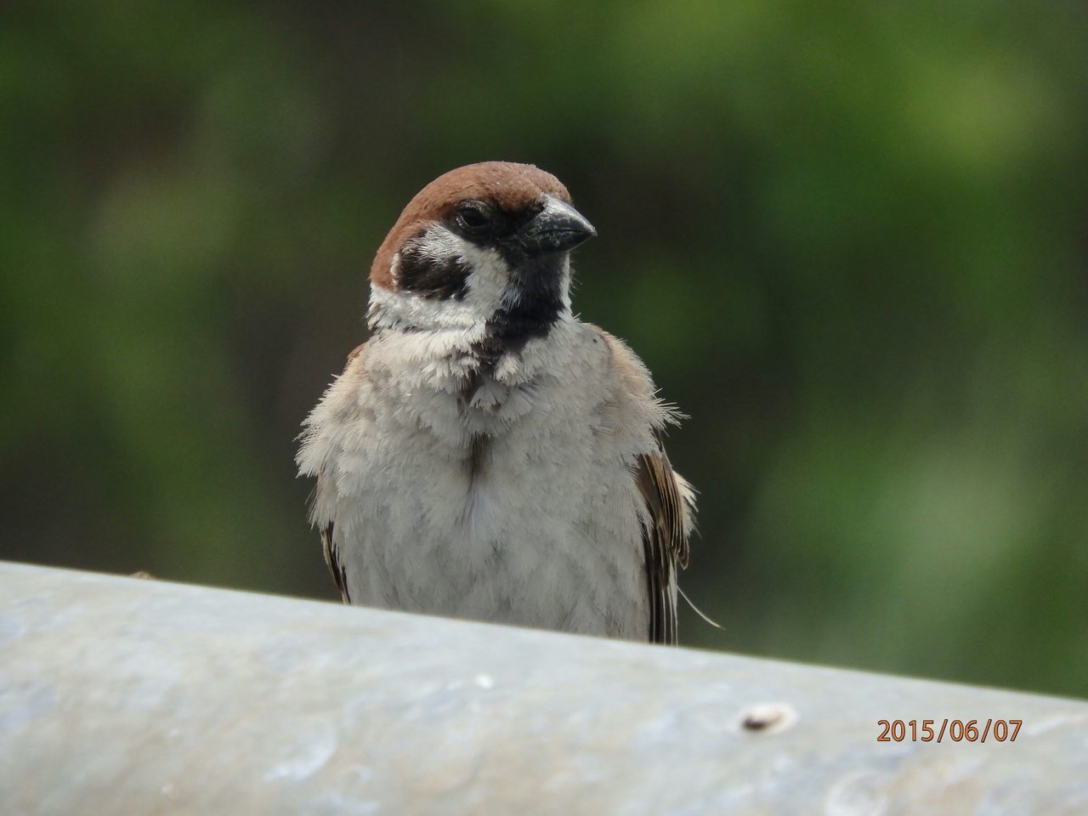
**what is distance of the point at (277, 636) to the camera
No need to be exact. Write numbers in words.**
One hundred eighty millimetres

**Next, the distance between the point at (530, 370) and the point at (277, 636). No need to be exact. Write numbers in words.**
One hundred thirty millimetres

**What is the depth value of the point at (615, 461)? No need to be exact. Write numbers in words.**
Three hundred nine millimetres

